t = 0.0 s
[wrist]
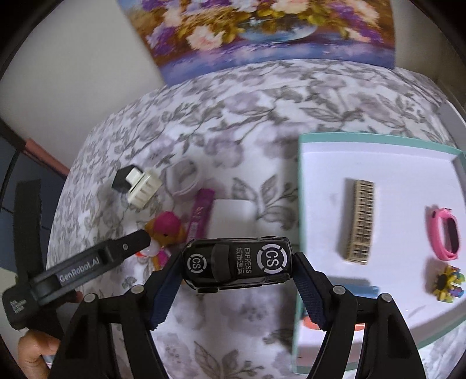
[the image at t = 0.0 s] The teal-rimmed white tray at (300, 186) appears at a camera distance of 15cm.
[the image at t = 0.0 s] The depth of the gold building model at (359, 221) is 13cm.
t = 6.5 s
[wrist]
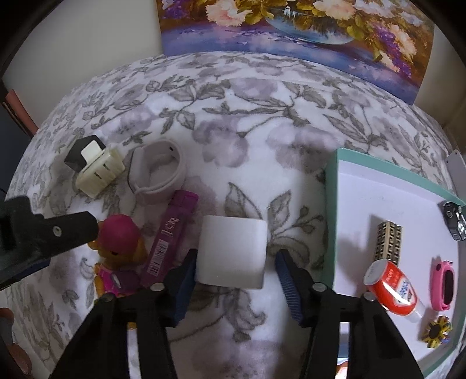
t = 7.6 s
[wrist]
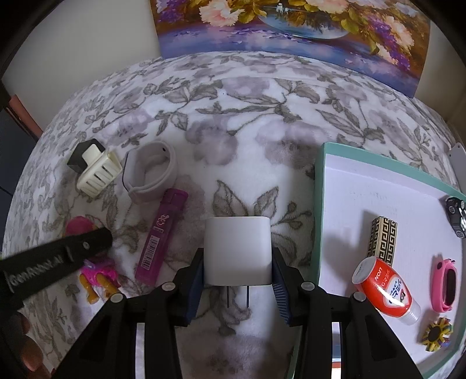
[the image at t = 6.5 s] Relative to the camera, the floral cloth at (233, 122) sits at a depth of 17cm.
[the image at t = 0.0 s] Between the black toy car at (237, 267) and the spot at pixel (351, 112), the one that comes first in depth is the black toy car at (237, 267).
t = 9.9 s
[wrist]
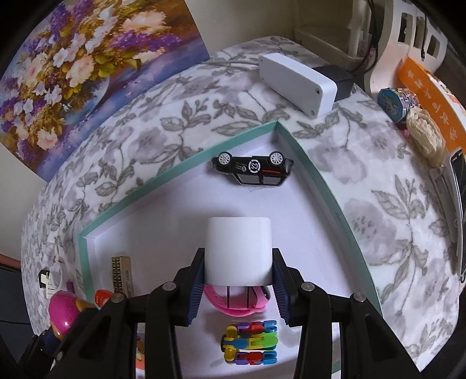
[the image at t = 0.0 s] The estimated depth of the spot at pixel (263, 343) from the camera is 14cm.
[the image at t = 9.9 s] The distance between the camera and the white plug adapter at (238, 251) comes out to 10cm.
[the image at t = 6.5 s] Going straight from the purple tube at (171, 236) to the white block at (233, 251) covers 5cm.
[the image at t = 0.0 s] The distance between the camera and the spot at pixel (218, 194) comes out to 21cm.
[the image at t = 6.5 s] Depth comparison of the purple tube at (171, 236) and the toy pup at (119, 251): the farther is the purple tube.
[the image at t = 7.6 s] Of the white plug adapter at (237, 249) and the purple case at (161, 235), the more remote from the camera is the purple case.
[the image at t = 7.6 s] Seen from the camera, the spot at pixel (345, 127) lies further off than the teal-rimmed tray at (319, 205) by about 5cm.
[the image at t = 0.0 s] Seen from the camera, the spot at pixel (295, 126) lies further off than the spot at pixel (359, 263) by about 7cm.
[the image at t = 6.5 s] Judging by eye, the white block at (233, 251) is 10cm from the camera.
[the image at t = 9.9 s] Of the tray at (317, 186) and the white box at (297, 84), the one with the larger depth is the white box.
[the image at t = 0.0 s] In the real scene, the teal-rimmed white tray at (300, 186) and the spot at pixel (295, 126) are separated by 10cm, point to point.
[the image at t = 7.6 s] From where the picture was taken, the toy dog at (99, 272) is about 10cm away.
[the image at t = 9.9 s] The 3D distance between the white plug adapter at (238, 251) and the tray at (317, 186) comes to 9cm.
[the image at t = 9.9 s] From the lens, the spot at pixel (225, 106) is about 22cm away.
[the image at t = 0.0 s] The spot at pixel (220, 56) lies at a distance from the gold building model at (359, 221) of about 42cm.
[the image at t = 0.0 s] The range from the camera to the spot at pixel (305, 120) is 21cm.
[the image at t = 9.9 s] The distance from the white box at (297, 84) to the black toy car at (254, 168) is 13cm.
